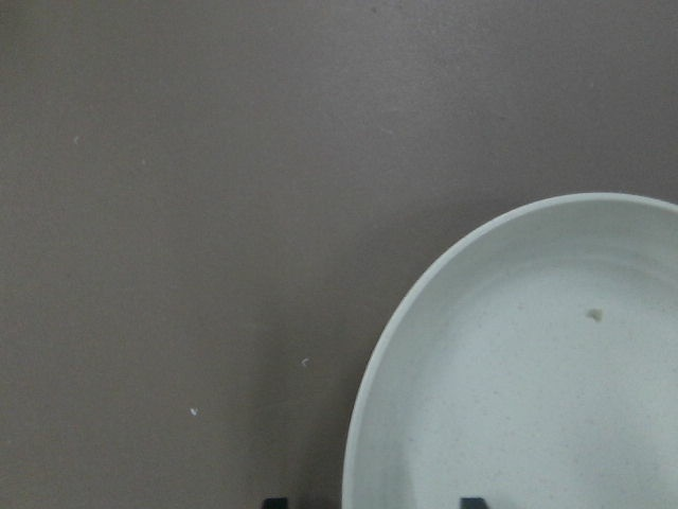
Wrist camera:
[request] Depth to pixel (589, 279), please. Give it in centimetres.
[reply] 18.3
[request] distance from camera to the plate @ (530, 370) in centimetres?
[reply] 17.6
[request] Between the plate @ (530, 370) and pixel (270, 45), how far is it in centimetres?
[reply] 15.6
[request] Depth reading at pixel (65, 317) in centimetres?
[reply] 15.7
[request] How far is pixel (270, 45) from me, looking through this camera in centimetres?
[reply] 19.1
